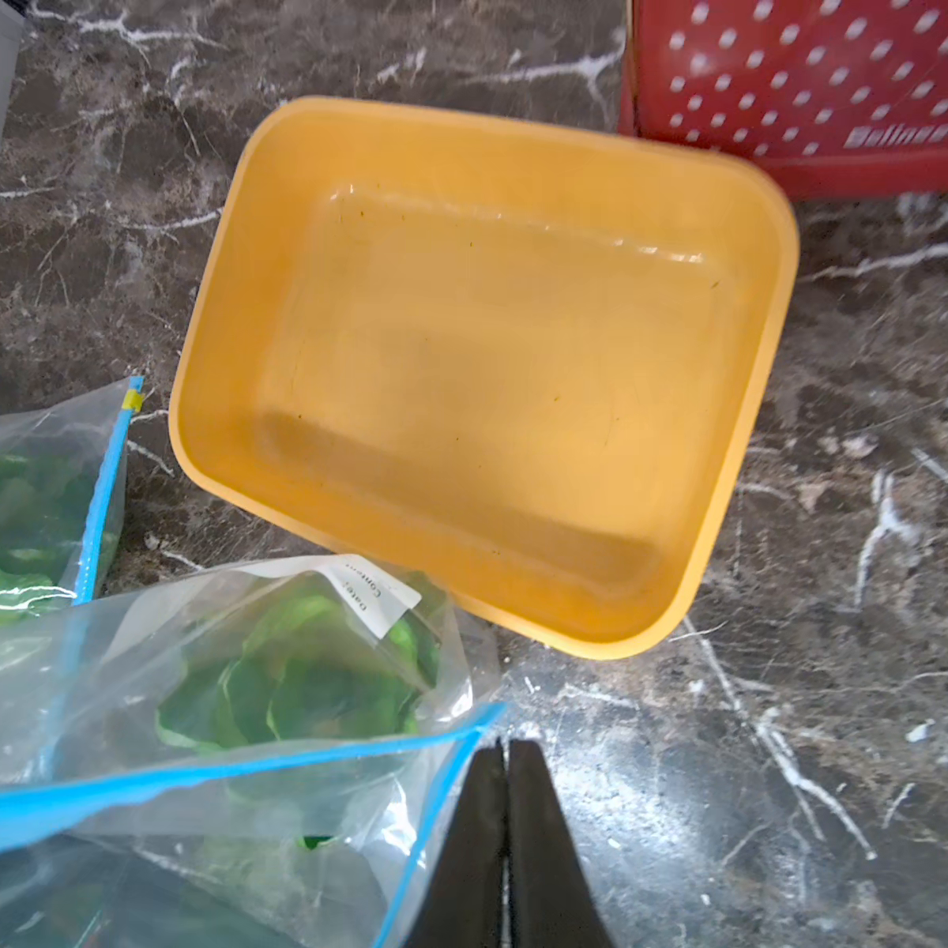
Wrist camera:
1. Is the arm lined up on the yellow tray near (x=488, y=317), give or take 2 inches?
Yes.
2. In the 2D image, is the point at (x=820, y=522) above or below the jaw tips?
Above.
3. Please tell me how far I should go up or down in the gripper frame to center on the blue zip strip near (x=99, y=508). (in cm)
9.3 centimetres down.
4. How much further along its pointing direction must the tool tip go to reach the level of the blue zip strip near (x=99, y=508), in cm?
Approx. 24.5 centimetres.
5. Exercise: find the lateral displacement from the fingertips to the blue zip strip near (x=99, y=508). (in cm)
27.7 centimetres to the left.
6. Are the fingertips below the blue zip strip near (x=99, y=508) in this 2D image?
Yes.
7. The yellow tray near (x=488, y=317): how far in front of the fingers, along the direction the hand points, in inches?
Approx. 12.3 inches.
